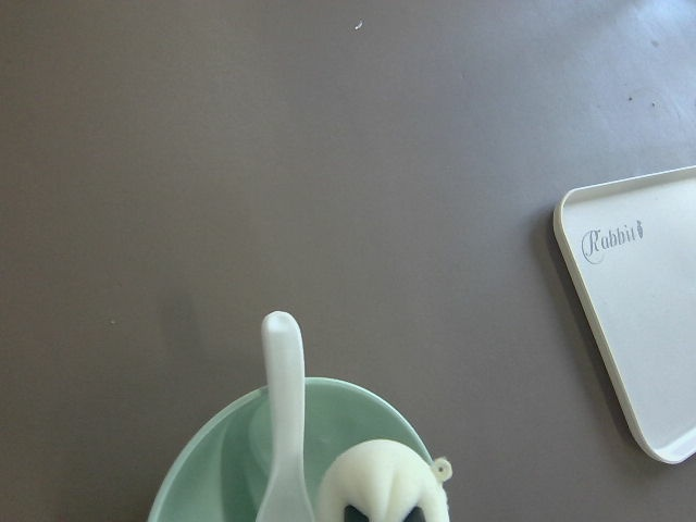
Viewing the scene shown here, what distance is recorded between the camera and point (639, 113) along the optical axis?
501 millimetres

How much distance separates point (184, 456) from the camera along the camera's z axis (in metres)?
0.208

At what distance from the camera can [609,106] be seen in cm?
48.3

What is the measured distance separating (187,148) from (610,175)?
14.36 inches

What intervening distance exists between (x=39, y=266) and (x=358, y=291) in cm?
17.1

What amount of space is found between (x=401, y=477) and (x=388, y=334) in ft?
0.486

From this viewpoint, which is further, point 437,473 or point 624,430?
point 624,430

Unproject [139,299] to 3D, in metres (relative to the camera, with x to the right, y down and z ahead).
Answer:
(-0.107, 0.018, 0.260)

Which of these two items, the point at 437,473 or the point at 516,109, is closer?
the point at 437,473

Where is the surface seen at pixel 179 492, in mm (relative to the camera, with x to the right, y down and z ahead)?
(-70, 94, 209)

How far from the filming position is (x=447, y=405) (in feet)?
1.040

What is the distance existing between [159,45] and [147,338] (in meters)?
0.177

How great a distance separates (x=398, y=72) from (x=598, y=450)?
12.22 inches

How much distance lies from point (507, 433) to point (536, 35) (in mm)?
357

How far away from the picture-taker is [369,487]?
166 mm

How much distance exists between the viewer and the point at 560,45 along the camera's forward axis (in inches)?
18.83

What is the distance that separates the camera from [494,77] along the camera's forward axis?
1.393 feet

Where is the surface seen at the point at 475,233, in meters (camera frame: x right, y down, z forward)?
(0.092, -0.022, 0.367)

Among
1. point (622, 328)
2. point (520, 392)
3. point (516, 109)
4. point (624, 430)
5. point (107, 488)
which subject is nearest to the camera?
point (107, 488)

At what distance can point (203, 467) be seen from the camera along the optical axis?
0.220 meters

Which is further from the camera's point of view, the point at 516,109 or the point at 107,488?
the point at 516,109

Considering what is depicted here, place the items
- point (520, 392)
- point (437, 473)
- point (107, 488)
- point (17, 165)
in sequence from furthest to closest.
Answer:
point (520, 392) → point (437, 473) → point (17, 165) → point (107, 488)

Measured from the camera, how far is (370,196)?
0.338 metres
